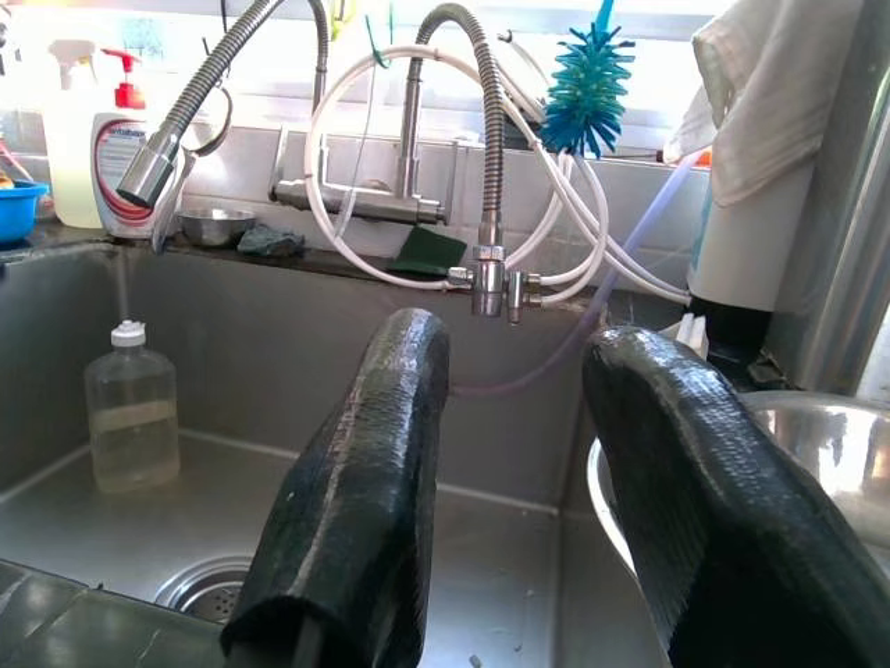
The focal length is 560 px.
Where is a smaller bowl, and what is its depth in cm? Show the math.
Pixel: (214, 228)
Endpoints: (182, 227), (249, 227)
Apparent size = 249 − 182 = 67 px
Actual size ≈ 7.2 cm
Depth = focal length × actual size / apparent size = 560 × 7.2 / 67 = 60.2 cm
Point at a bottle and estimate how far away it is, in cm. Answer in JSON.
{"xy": [131, 383], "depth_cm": 53.2}
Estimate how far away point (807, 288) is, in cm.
32.4
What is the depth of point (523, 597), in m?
0.463
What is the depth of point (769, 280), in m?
0.398
